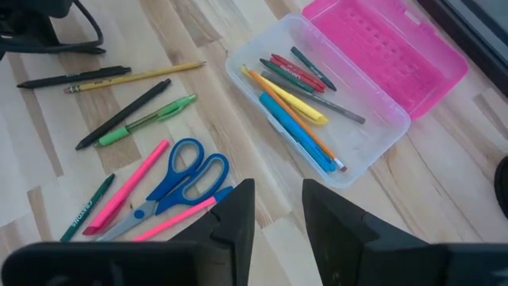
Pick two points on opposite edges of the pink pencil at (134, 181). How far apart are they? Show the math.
Physical span: about 13.2 cm
Endpoints: (90, 234), (168, 143)
Span in pixels = sqrt((168 - 90)^2 + (234 - 143)^2) = 120 px
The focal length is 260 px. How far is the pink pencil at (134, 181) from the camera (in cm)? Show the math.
Distance = focal length * physical span / span in pixels = 260 * 13.2 / 120 = 28.6 cm
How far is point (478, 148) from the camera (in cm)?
34.5
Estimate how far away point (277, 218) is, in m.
0.305
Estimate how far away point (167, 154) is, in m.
0.323
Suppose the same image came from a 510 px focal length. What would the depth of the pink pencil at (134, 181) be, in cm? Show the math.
Distance = focal length * physical span / span in pixels = 510 * 13.2 / 120 = 56.1 cm
